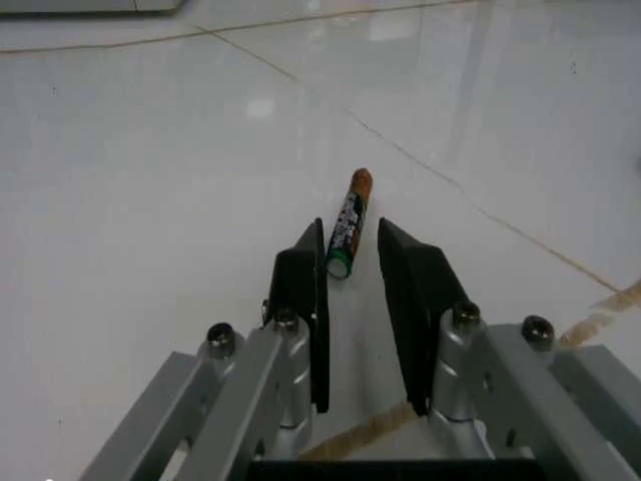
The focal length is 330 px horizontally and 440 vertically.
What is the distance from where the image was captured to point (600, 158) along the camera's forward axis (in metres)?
0.155

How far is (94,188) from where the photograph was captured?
149 mm

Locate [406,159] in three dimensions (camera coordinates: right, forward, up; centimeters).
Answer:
(4.3, 15.7, 3.0)

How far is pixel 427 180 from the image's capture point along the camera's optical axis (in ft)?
0.485

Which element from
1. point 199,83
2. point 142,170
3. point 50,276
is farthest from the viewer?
point 199,83

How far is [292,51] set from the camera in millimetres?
235

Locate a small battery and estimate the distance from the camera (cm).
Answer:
(350,222), 12.9 cm

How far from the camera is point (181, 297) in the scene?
11.4 centimetres

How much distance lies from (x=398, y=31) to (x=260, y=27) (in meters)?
0.110

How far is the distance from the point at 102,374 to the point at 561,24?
34.7 cm

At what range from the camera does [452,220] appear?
13.2cm

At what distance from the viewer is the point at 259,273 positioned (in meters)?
0.119

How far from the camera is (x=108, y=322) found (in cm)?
10.8

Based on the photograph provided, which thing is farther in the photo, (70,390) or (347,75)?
(347,75)

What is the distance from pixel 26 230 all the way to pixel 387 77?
198mm

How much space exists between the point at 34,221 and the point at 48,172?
0.029 meters

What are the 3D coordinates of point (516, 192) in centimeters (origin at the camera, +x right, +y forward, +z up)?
(8.7, 14.2, 1.7)

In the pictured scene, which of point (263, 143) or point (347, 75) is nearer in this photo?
point (263, 143)
